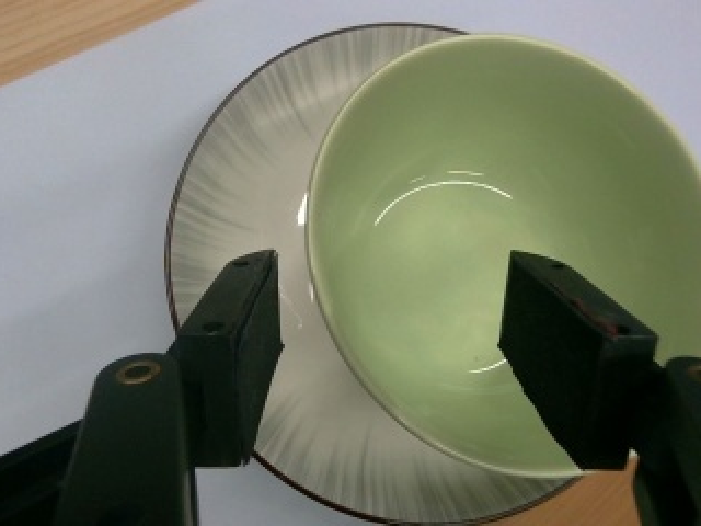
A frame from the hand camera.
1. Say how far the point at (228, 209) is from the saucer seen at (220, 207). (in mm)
Approximately 4 millimeters.
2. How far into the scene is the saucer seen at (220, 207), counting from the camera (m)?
0.23 meters from the camera.
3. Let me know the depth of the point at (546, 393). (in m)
Approximately 0.09 meters.
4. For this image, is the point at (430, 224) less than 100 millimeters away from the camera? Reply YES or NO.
NO
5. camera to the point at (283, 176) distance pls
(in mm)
It's roughly 252 millimeters from the lens.
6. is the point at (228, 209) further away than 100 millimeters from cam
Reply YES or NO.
YES
